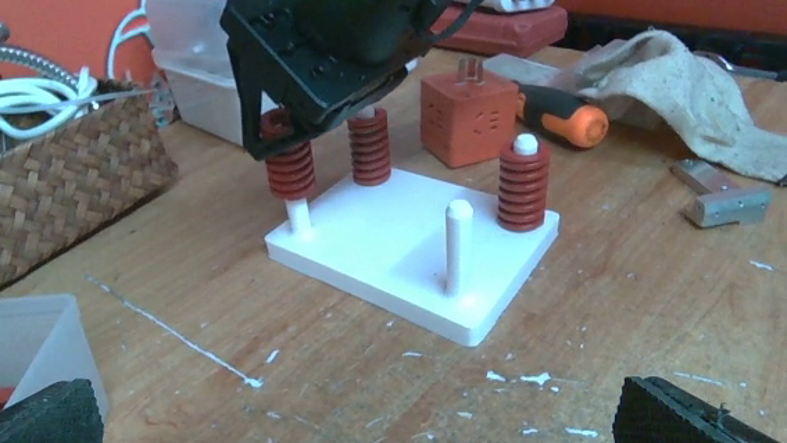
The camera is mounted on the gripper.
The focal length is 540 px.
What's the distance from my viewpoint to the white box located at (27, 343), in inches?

10.4 in

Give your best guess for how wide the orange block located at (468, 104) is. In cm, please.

7.6 cm

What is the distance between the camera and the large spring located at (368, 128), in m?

0.381 m

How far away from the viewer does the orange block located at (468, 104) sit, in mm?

412 mm

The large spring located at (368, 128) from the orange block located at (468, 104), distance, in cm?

8.6 cm

